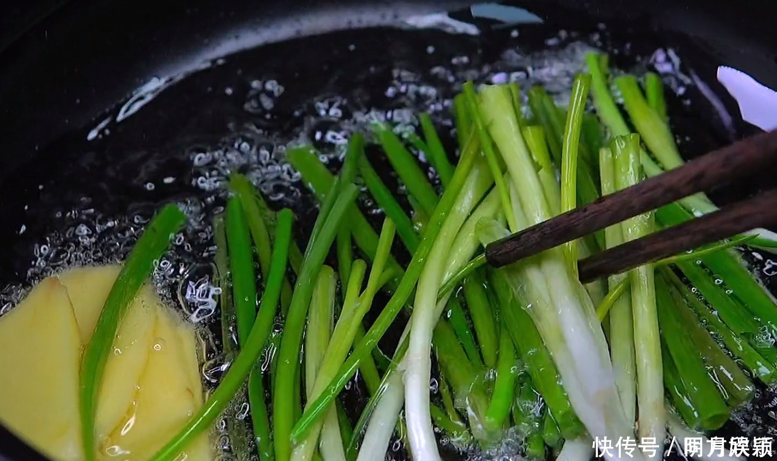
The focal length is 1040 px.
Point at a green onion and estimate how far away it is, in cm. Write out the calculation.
Location: (641, 299)
Opposite edges: (627, 137), (657, 439)
Span in the image = √((657 - 627)² + (439 - 137)²) = 303 px
Real span ≈ 8.5 cm
Distance from the camera = focal length · real span / span in the image = 1040 · 8.5 / 303 = 29.2 cm
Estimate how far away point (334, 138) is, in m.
0.374
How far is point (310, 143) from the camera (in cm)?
37.3
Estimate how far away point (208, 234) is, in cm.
34.2
